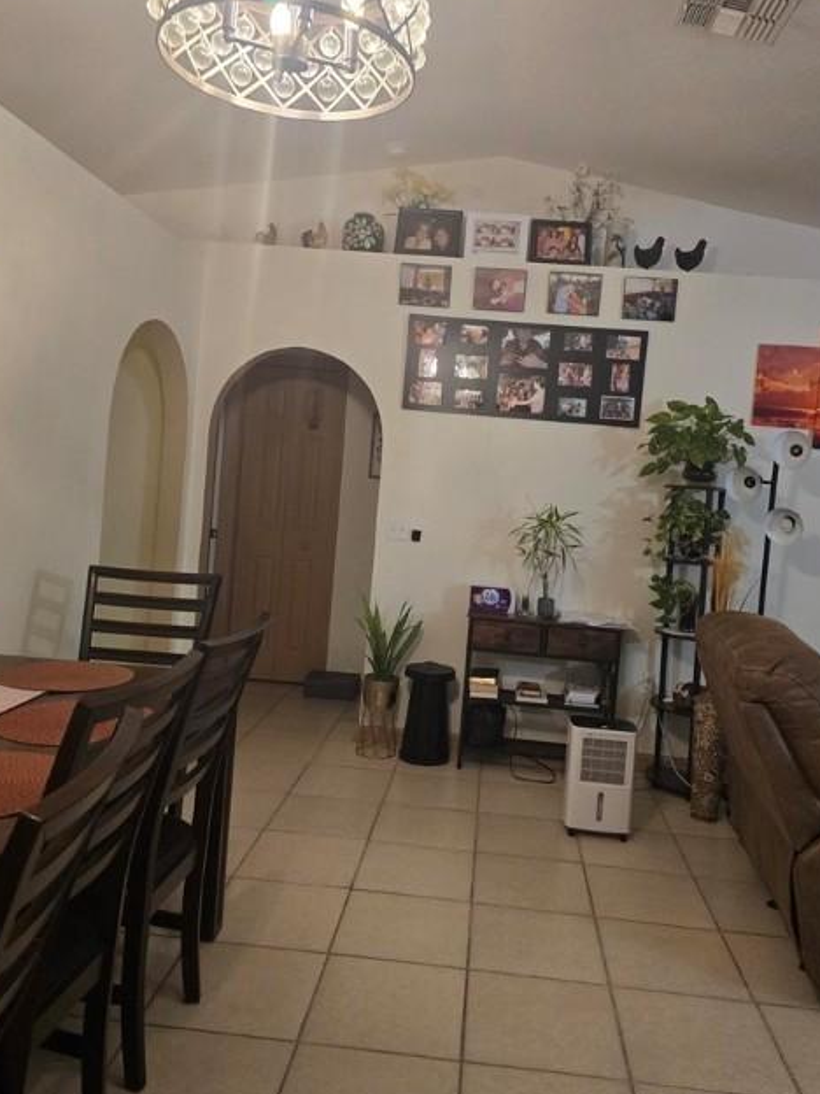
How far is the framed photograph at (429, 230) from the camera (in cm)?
446.1
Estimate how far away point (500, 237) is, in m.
4.438
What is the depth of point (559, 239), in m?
4.426
